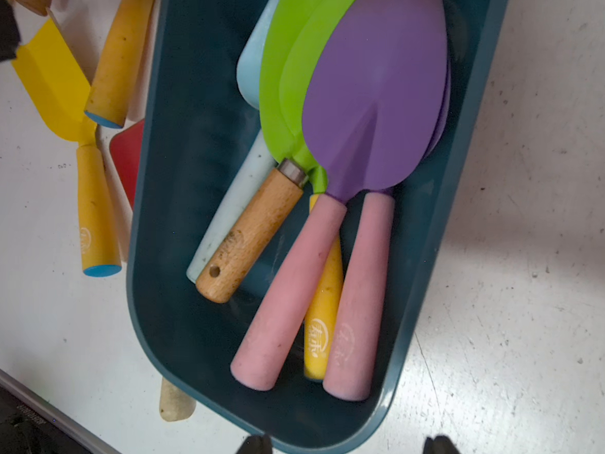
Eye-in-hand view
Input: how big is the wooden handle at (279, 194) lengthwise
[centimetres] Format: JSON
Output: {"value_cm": 8}
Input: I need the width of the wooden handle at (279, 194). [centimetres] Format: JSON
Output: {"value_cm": 2}
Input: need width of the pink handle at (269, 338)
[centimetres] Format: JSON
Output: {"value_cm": 2}
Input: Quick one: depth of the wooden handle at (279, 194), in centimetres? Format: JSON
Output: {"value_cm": 20}
